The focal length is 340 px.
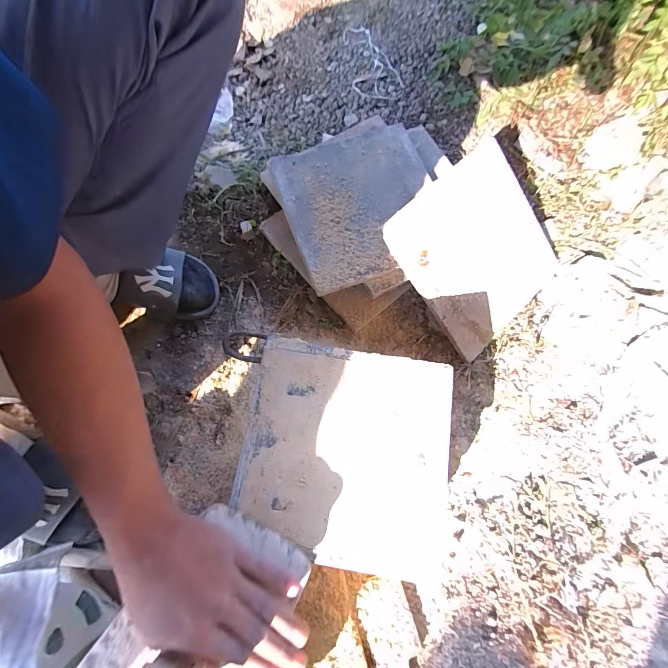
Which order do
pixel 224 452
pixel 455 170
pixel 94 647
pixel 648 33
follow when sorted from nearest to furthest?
pixel 94 647 → pixel 224 452 → pixel 455 170 → pixel 648 33

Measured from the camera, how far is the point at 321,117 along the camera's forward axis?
66.1cm

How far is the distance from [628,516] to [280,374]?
531mm

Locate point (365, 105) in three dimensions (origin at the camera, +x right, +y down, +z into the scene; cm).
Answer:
(6.3, -44.6, 65.6)

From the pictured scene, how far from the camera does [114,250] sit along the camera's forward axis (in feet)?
1.43

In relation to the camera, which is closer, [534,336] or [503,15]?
[534,336]

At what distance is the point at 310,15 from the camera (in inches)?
28.14

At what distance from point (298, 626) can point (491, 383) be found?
0.41 m

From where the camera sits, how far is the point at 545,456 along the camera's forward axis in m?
0.50

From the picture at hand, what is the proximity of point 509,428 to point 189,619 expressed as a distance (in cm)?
46.3

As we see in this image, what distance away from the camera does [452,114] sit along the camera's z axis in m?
0.66

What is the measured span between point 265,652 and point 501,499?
14.03 inches

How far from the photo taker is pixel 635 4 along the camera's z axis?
601 millimetres

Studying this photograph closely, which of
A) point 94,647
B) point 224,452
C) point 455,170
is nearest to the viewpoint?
point 94,647

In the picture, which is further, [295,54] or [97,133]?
[295,54]

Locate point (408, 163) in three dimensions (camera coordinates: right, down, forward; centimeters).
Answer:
(12.5, -28.7, 56.4)

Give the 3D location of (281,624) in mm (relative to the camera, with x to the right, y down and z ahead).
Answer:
(-49, 268, 310)

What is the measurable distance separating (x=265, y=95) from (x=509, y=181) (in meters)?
0.51

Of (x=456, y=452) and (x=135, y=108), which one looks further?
(x=456, y=452)

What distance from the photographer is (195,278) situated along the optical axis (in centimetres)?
54.9

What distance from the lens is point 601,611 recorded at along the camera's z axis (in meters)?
0.44

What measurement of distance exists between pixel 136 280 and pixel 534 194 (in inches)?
27.29

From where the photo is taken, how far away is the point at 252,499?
36.0 centimetres
